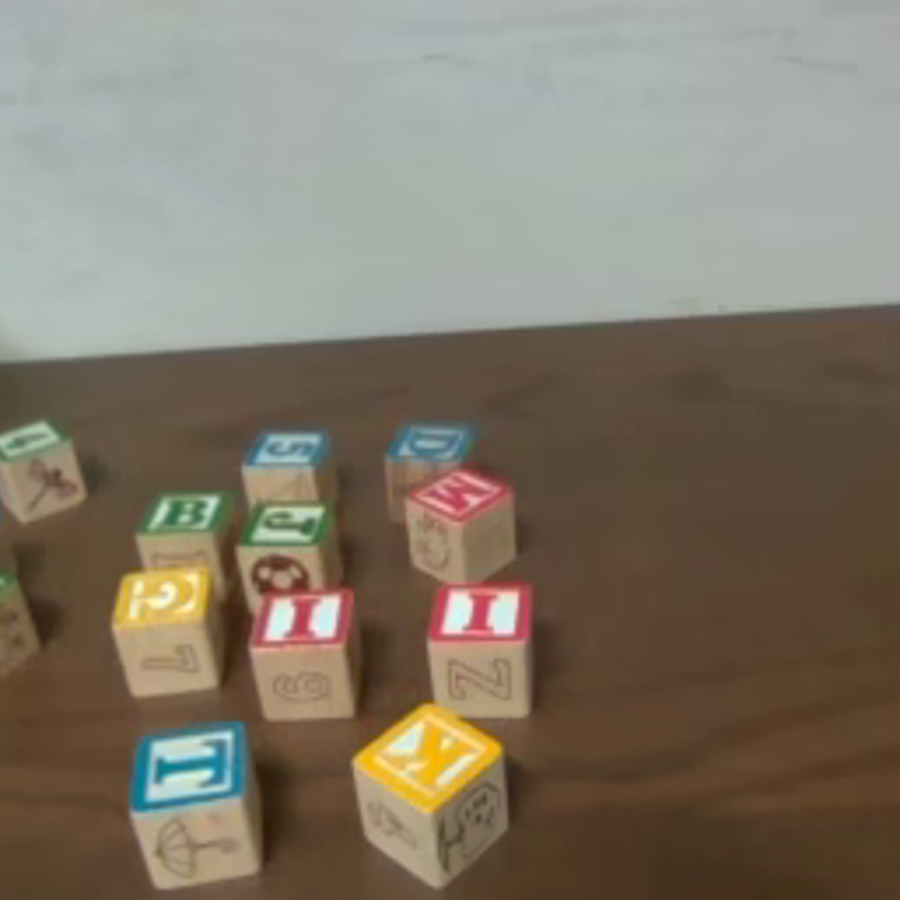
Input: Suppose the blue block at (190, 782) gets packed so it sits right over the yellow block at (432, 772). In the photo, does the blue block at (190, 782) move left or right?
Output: right
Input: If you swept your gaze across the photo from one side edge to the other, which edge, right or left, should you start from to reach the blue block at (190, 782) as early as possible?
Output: left
